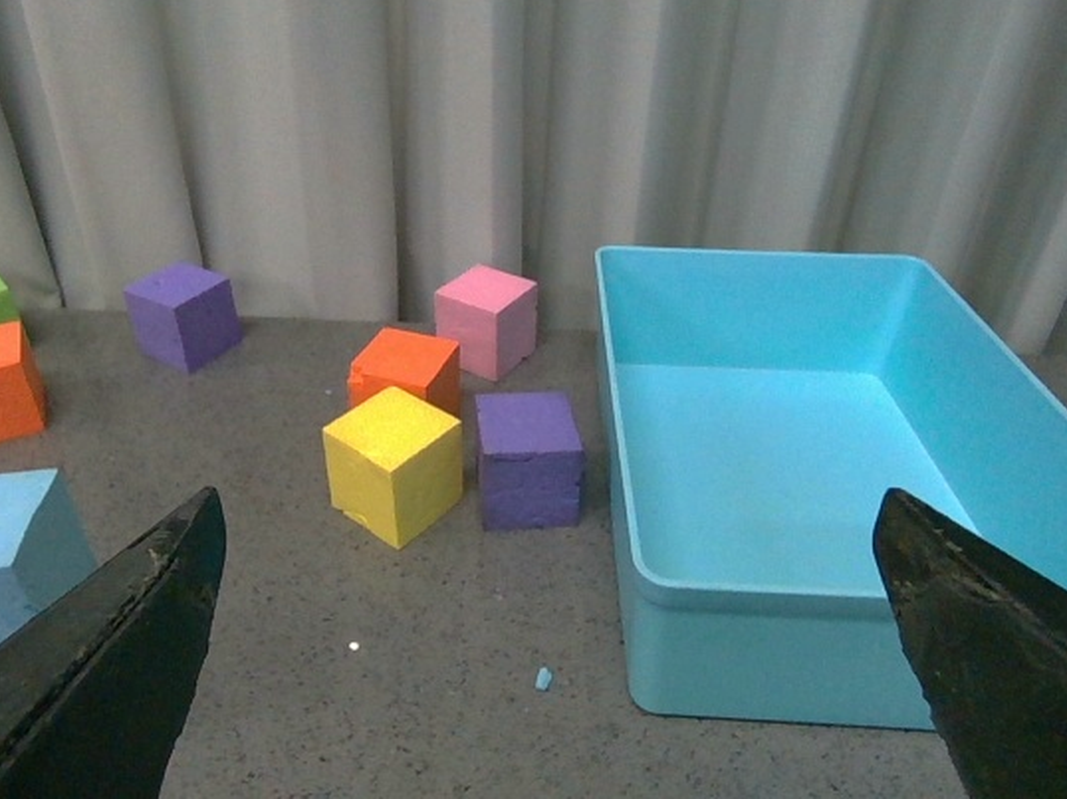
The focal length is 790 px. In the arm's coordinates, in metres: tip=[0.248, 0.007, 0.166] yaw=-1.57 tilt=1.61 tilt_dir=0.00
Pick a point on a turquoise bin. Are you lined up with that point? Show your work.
Turquoise bin: at (766, 589)
Going straight down, the gripper lands: below the image
Gap right in the image ≈ 0.104 m
Gap up in the image ≈ 0.149 m
Image right, in the arm's axes = (cos(yaw), sin(yaw)) = (cos(-1.57), sin(-1.57)) = (0.001, -1.000)
Image up, in the arm's axes = (-sin(yaw), cos(yaw)) = (1.000, 0.001)
Move = gap right × image right + gap up × image up = 0.104 × (0.001, -1.000) + 0.149 × (1.000, 0.001) = (0.149, -0.104) m
Goal = tip + move = (0.248, 0.007) + (0.149, -0.104) = (0.397, -0.097) m
Length of the move = √(0.149² + (-0.104)²) = 0.182 m
Lined up (within 0.02 m)? 0.182 ≥ 0.02, so no
